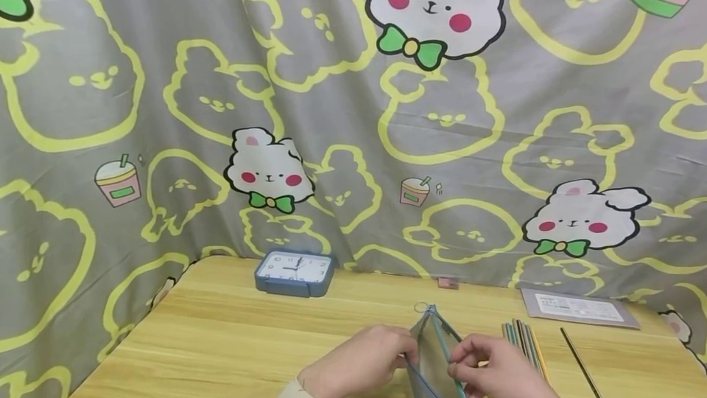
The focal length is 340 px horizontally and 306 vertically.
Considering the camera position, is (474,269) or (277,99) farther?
(474,269)

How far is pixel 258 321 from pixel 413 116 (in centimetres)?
48.7

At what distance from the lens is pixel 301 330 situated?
0.62 meters

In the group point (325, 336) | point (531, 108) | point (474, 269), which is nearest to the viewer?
point (531, 108)

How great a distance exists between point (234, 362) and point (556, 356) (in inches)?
21.53

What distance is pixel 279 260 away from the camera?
2.477 feet

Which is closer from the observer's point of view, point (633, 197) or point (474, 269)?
point (633, 197)

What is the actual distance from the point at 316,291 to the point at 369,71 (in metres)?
0.46

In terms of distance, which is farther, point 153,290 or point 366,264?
point 366,264

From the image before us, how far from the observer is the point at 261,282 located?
69.4 cm

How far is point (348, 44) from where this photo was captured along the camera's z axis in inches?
20.31

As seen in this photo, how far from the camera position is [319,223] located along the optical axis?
0.74 meters

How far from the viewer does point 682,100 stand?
0.46 metres

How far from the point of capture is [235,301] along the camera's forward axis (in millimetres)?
686

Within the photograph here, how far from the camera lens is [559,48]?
466mm

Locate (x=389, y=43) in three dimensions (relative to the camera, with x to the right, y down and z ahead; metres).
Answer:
(0.054, -0.252, 0.510)

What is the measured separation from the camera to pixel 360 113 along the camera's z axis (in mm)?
574

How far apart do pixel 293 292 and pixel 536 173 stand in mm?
519

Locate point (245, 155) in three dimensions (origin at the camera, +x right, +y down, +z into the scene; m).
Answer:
(-0.195, -0.086, 0.658)

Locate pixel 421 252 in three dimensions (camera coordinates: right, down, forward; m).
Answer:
(0.144, 0.125, 0.705)

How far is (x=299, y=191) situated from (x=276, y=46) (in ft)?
0.93

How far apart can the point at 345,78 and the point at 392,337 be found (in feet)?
1.39

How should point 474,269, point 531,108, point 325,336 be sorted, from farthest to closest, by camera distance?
point 474,269 > point 325,336 > point 531,108
